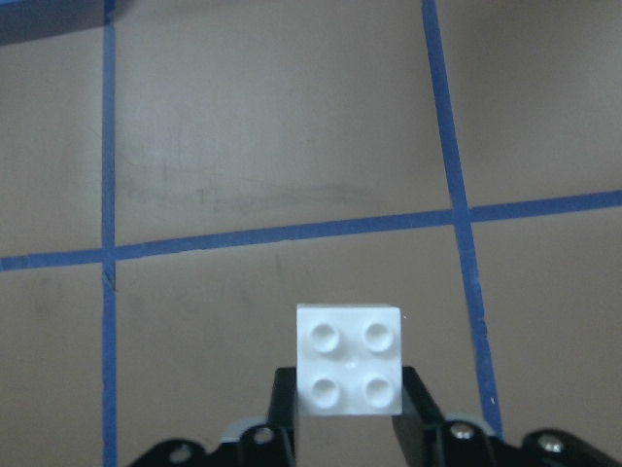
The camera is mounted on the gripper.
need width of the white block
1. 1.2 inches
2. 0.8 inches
1

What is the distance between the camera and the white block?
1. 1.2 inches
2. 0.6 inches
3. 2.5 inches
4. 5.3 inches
4

